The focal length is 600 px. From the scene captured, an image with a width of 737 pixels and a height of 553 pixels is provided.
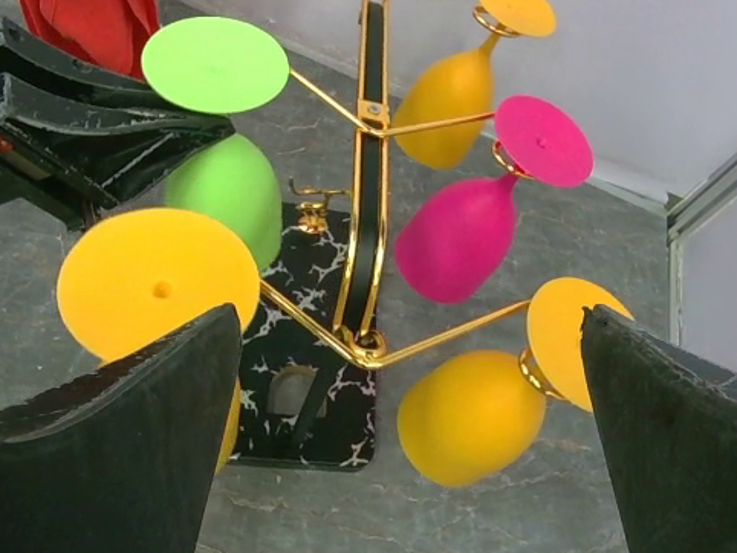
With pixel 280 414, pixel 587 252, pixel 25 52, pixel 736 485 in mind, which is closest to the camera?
pixel 736 485

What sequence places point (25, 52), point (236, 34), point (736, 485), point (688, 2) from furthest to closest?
1. point (688, 2)
2. point (236, 34)
3. point (25, 52)
4. point (736, 485)

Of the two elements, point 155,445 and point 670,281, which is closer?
point 155,445

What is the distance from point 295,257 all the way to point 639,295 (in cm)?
42.2

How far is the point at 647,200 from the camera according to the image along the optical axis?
800 mm

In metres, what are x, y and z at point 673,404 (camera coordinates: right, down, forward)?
(0.050, 0.021, 0.094)

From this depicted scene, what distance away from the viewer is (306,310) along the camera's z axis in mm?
571

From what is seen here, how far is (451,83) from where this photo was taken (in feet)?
1.687

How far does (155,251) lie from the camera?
0.786ft

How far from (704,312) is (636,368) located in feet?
2.285

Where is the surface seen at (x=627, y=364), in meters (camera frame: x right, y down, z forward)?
(0.051, 0.017, 0.115)

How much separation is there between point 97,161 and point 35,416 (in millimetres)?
266

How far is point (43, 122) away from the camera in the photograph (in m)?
0.275

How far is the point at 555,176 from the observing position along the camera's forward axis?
1.206 ft

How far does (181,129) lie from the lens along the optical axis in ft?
1.086

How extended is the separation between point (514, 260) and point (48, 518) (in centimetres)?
64.9

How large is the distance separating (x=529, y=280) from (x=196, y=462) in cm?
59.7

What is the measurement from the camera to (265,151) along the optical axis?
67.7cm

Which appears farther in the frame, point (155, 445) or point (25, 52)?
point (25, 52)

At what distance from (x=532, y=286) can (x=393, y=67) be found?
1.079 feet

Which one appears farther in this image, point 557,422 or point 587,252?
point 587,252

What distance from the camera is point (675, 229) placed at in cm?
79.4

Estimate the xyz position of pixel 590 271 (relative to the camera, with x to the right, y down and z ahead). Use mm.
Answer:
(271, -7, 708)
